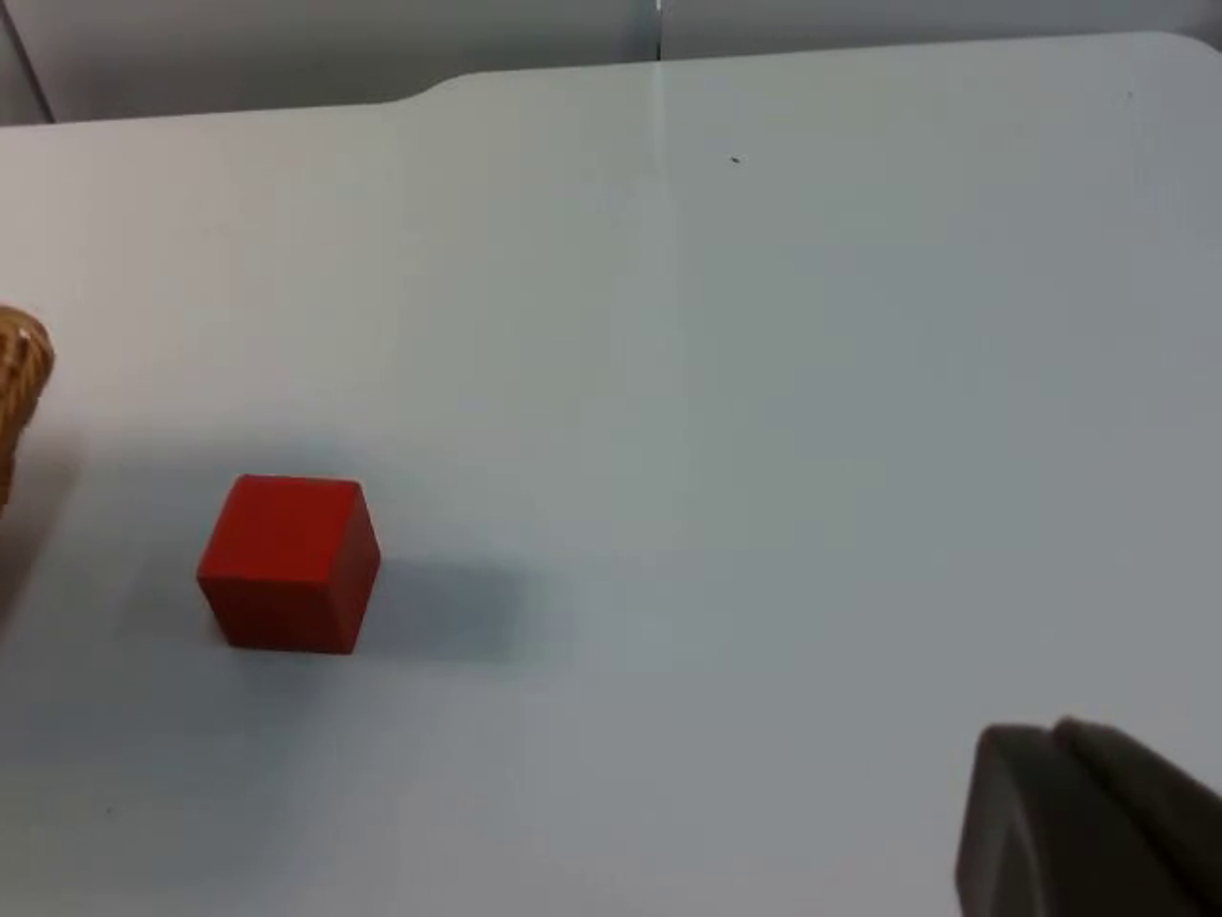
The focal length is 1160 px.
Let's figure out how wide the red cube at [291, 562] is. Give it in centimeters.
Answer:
I'd estimate 7.0 cm.
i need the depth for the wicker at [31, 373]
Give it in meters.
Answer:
It's about 0.429 m away.
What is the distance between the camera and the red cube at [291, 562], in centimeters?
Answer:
I'd estimate 42.8 cm.
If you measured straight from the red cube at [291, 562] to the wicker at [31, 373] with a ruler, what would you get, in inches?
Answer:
I get 4.6 in.
